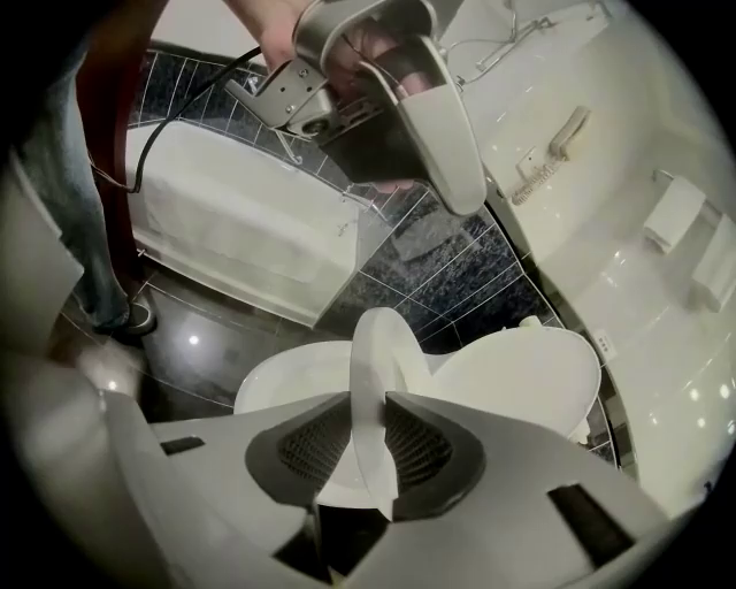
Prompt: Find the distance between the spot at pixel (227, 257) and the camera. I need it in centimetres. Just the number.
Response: 51.6

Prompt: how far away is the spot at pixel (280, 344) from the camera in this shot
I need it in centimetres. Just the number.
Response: 67.7

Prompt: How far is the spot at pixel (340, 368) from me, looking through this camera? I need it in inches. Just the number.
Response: 14.6

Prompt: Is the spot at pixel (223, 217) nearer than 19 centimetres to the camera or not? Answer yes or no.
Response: No.

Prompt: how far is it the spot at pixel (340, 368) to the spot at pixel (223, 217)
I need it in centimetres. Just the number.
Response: 57.0

